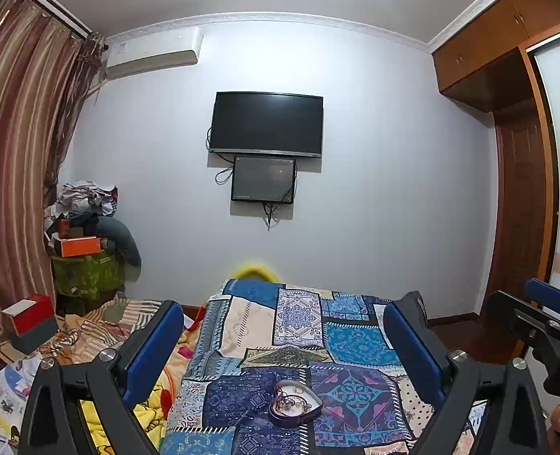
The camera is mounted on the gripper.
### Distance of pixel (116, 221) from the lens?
143.0 centimeters

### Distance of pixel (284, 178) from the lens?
155.6 centimeters

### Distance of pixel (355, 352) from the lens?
69.2 centimeters

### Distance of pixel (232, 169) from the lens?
162.0 centimeters

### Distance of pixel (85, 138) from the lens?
154.6 centimeters

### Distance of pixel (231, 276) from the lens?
168.9 centimeters

